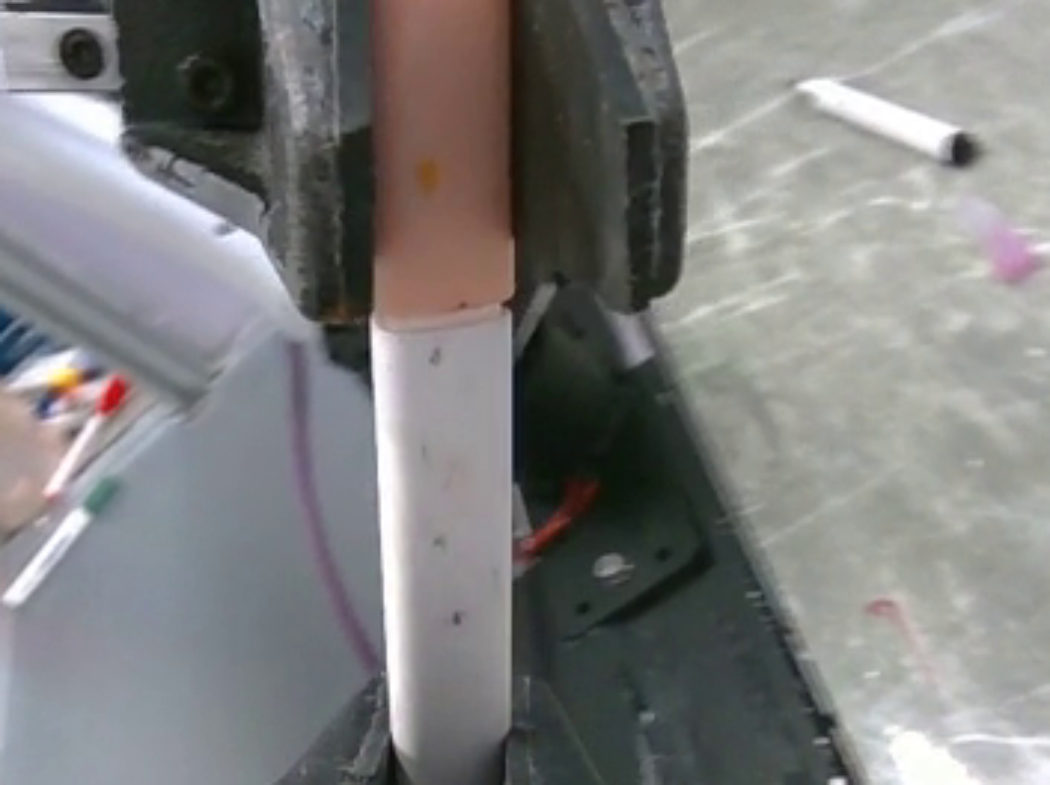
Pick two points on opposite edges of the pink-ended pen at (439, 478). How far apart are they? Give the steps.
Physical span ~ 1.2 cm
Edge pixels: (378, 479), (509, 477)
Span in the image = sqrt((509 - 378)**2 + (479 - 477)**2) = 131 px
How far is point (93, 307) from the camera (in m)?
0.732
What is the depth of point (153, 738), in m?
0.650
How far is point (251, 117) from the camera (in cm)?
13.0
